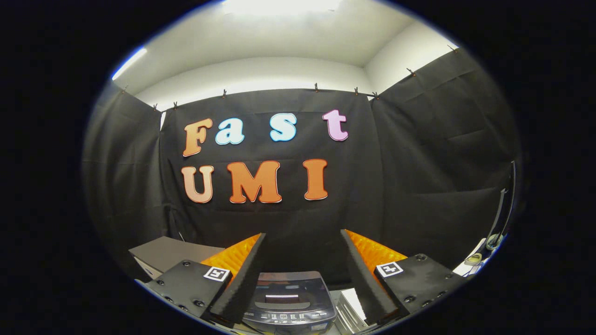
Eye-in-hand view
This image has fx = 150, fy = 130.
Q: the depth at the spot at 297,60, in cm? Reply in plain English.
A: The spot at 297,60 sits 133.5 cm from the camera.
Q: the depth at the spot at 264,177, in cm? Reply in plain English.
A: From the lens, the spot at 264,177 is about 99.7 cm away.
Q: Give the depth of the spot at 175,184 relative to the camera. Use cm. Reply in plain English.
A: Looking through the camera, the spot at 175,184 is about 88.0 cm away.
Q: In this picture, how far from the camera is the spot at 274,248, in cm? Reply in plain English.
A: In camera coordinates, the spot at 274,248 has a depth of 95.3 cm.
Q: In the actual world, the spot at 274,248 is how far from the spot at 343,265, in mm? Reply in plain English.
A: The straight-line distance between the spot at 274,248 and the spot at 343,265 is 625 mm.
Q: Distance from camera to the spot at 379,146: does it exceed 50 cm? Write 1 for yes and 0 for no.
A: 1
